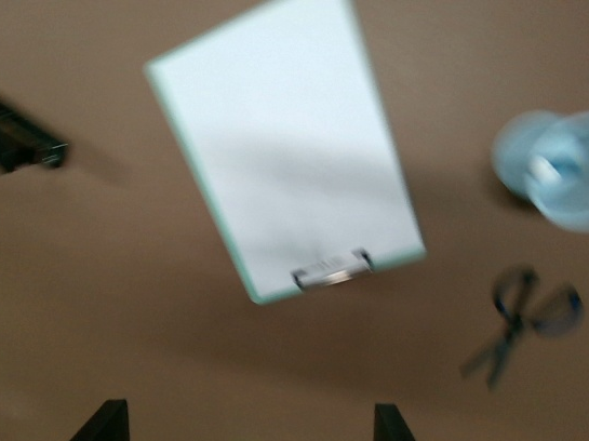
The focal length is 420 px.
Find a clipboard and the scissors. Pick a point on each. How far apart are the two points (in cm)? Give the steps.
Clipboard: at (269, 99), depth ~ 45.8 cm
Scissors: at (557, 313), depth ~ 49.4 cm
Difference across the image ~ 41.7 cm
Depth difference = 49.4 - 45.8 = 3.6 cm
Total distance = sqrt(difference across the image**2 + depth difference**2) = sqrt(41.7**2 + 3.6**2) = 41.9 cm
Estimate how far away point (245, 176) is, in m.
0.491
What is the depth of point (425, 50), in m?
0.422
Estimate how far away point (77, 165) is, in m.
0.517
